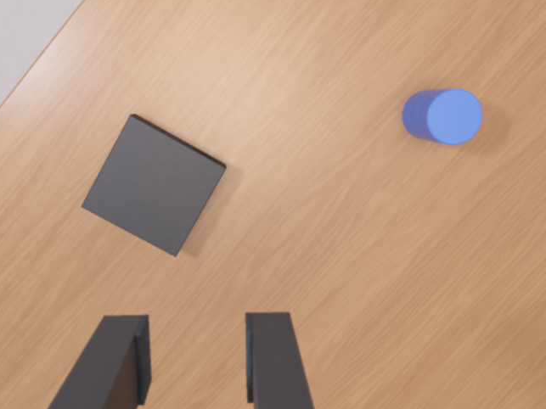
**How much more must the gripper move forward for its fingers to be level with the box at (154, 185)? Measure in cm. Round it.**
Around 25 centimeters to go.

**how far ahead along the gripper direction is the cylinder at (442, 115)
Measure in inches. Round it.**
Looks like 9 inches.

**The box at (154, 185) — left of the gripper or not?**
Yes

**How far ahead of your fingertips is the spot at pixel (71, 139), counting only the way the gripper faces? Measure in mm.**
The spot at pixel (71, 139) is 270 millimeters ahead.

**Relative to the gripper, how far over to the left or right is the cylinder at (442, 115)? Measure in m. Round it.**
0.16 meters right, roughly.

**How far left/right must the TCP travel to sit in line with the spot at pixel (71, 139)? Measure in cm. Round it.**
Estimate: 12 centimeters left.

